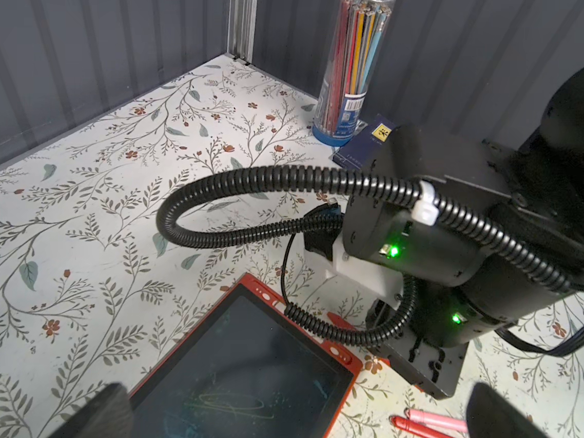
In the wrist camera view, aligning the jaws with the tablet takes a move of 5 centimetres left and 18 centimetres down.
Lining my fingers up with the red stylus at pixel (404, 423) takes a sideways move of 9 centimetres right.
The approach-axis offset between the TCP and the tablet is 12 centimetres.
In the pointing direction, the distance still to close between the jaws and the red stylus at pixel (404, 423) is 12 centimetres.
